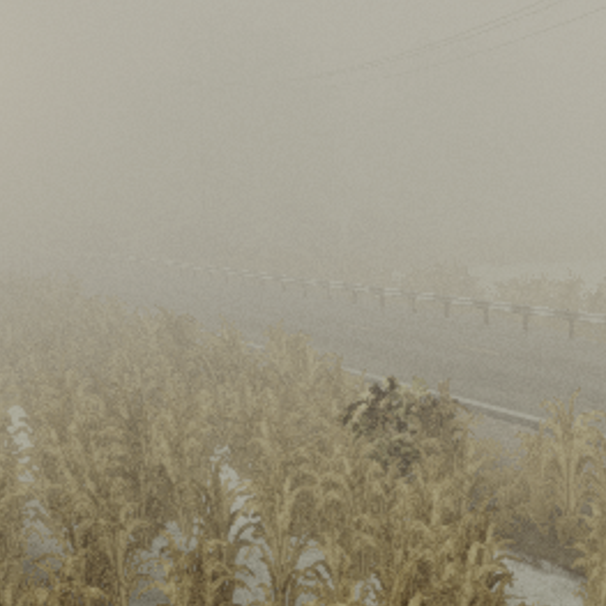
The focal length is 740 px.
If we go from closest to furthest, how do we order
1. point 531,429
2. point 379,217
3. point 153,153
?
point 531,429 < point 379,217 < point 153,153

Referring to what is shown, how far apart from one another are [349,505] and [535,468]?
9.55ft

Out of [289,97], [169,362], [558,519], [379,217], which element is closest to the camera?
[558,519]

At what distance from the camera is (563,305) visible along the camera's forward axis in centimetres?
2459

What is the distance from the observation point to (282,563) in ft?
30.1

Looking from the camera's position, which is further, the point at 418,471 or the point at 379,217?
the point at 379,217

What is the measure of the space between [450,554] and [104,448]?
20.4 feet

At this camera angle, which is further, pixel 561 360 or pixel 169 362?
pixel 561 360

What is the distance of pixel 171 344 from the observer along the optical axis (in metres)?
19.4

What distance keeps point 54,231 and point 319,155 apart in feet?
93.0

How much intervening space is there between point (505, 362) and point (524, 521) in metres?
9.14

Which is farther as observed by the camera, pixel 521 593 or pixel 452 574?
pixel 521 593

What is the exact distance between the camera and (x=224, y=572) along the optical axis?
7.79m

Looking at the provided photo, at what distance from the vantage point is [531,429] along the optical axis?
1394 centimetres

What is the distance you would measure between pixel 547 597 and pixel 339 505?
9.85 feet

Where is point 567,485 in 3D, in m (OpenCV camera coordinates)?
(3.67, 2.49, 9.54)
